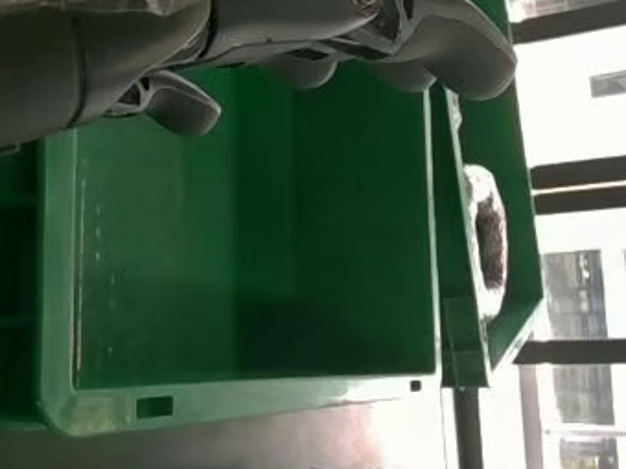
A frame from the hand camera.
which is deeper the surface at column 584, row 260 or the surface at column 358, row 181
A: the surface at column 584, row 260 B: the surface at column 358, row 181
A: the surface at column 584, row 260
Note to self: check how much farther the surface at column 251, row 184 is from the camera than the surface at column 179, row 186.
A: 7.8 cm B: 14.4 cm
A: 7.8 cm
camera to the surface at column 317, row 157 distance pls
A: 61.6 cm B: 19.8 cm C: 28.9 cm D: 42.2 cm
A: 61.6 cm
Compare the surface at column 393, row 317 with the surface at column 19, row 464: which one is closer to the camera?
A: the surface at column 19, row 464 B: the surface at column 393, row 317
A: the surface at column 19, row 464
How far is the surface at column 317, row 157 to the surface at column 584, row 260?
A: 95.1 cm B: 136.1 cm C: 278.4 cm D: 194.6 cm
D: 194.6 cm
